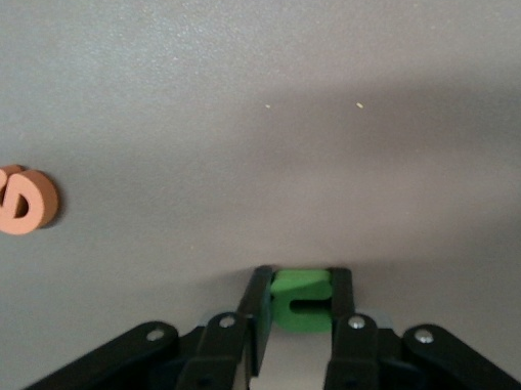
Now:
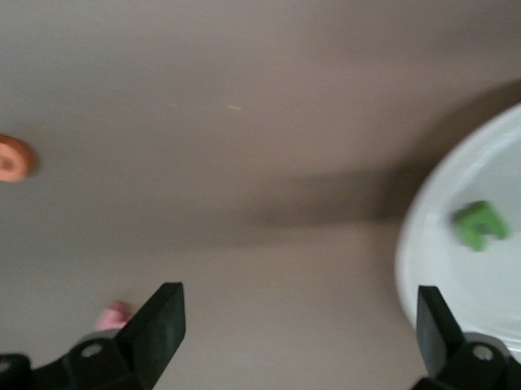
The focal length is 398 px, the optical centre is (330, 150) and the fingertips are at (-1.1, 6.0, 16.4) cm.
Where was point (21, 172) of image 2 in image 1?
[40, 217]
